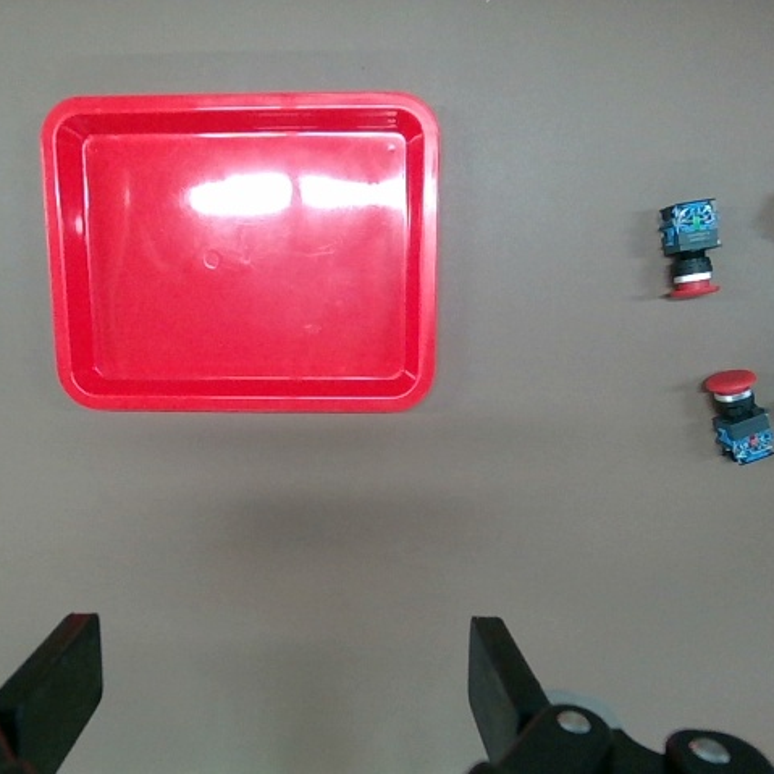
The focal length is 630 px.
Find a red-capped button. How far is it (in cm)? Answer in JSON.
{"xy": [732, 382], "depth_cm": 53.9}
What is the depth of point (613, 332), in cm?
55.9
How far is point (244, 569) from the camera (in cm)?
61.1
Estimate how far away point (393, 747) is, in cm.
63.9
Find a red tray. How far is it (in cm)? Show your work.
Location: (244, 239)
Opposite edges: (50, 256), (435, 250)
Span in the image = √((435 − 50)² + (256 − 250)²) = 385 px
Physical span ≈ 32.9 cm
Depth = focal length × physical span ÷ span in the image = 630 × 32.9 ÷ 385 = 53.8 cm
